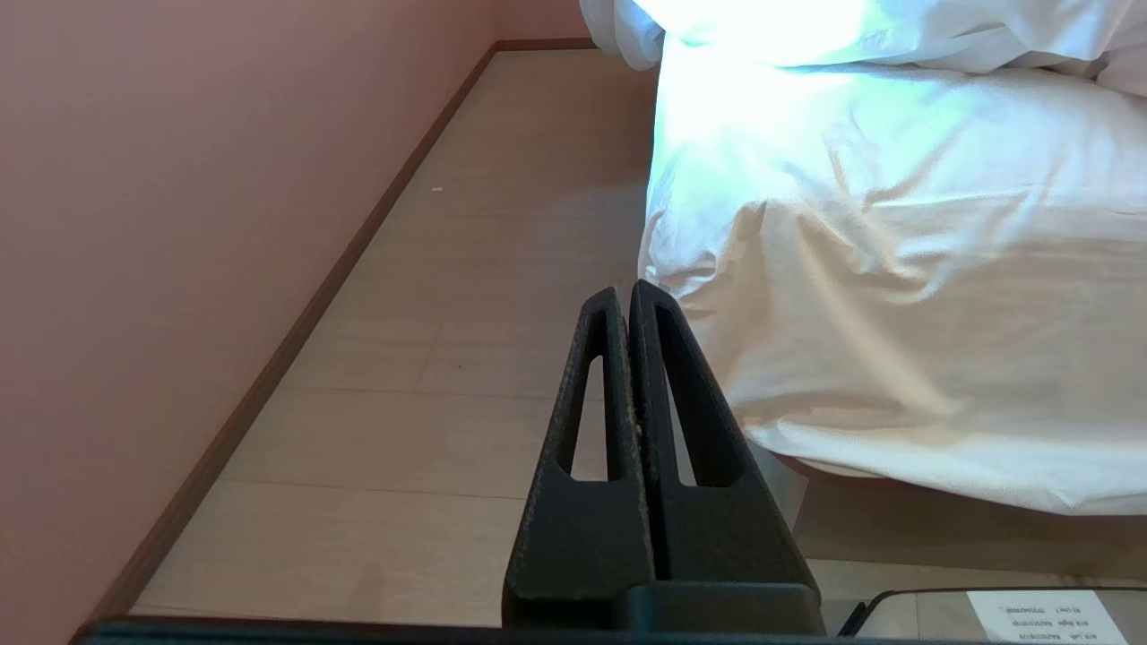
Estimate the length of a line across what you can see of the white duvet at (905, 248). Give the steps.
True span ≈ 33.6 cm
Edge pixels: (885, 476), (922, 70)
Apparent span = √((922 − 885)² + (476 − 70)²) = 408 px
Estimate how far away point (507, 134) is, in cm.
180.2
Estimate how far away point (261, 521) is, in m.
0.838
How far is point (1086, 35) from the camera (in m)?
0.386
